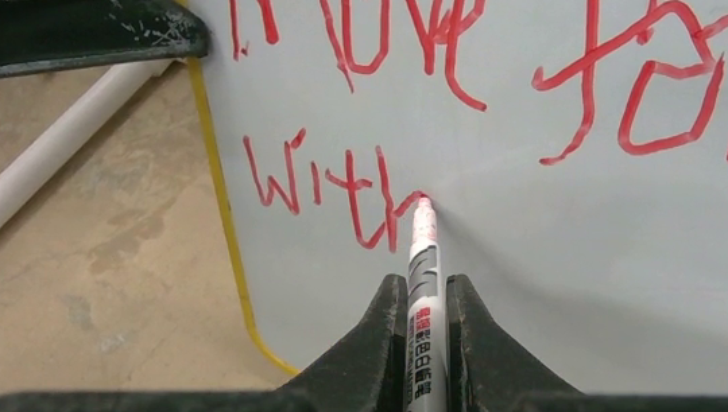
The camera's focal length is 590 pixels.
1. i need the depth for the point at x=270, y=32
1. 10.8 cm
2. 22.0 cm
2
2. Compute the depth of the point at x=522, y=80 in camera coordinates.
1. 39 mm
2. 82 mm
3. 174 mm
3
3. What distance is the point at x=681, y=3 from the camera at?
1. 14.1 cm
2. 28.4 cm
1
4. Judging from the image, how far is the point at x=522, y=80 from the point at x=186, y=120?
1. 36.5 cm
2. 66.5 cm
1
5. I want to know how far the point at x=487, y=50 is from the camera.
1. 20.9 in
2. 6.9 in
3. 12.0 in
2
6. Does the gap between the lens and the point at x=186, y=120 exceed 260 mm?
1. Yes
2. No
1
